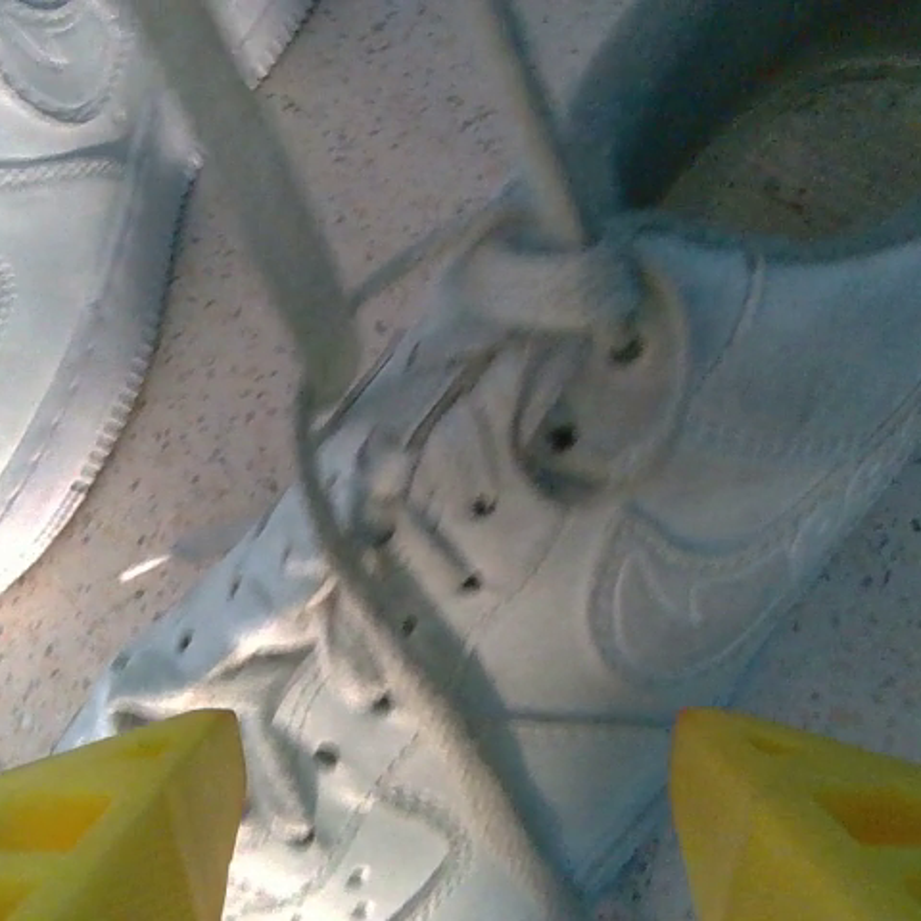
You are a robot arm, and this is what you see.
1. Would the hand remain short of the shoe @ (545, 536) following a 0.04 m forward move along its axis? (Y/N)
N
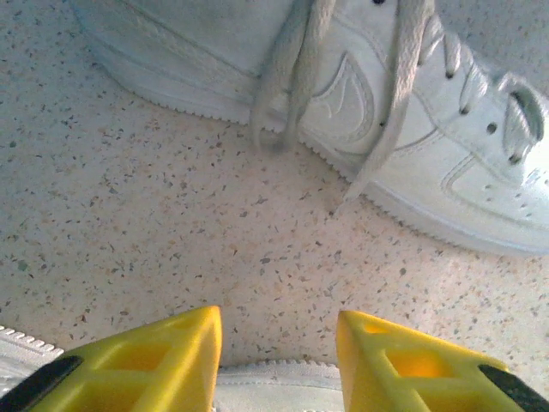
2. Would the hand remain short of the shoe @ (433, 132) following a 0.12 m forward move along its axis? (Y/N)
N
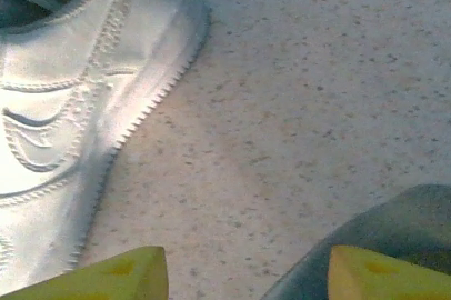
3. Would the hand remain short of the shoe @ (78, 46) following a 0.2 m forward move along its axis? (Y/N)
N
